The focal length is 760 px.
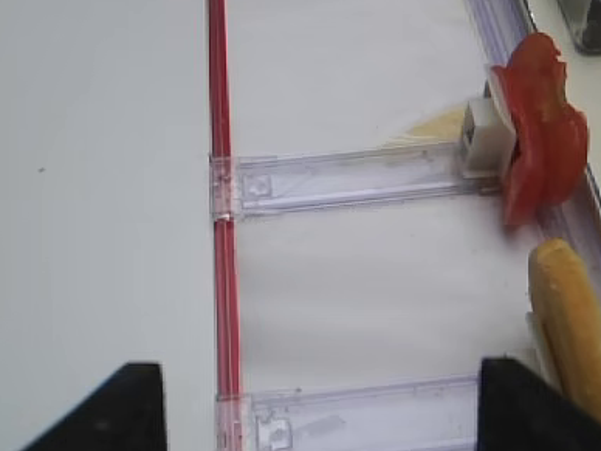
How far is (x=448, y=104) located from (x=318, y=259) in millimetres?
126

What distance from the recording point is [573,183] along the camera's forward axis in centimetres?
34.8

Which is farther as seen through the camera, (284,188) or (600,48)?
(600,48)

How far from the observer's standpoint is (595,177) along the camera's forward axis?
397mm

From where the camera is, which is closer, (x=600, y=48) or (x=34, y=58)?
(x=600, y=48)

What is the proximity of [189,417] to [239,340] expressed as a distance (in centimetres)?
4.2

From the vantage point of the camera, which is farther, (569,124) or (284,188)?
(284,188)

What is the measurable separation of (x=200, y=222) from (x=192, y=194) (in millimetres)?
19

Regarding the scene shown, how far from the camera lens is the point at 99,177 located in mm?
417

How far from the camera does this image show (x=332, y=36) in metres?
0.470

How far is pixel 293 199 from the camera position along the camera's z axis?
1.318ft

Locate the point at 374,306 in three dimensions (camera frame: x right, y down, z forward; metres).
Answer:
(0.035, 0.039, 0.363)

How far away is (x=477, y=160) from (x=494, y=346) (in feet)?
0.316

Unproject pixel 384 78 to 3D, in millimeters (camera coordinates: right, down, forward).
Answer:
(50, -87, 447)

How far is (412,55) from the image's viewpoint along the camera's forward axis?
1.497 feet

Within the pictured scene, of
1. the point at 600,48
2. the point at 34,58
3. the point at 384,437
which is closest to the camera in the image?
the point at 384,437

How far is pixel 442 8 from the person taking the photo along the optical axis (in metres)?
0.477

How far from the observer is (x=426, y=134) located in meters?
0.422

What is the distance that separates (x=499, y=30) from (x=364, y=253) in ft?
0.592

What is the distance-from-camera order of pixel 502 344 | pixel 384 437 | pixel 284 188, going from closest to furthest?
pixel 384 437 < pixel 502 344 < pixel 284 188

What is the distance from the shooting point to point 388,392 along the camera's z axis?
33.8 centimetres

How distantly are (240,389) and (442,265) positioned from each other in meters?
0.115

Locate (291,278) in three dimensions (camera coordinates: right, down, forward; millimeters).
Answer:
(-4, 26, 374)
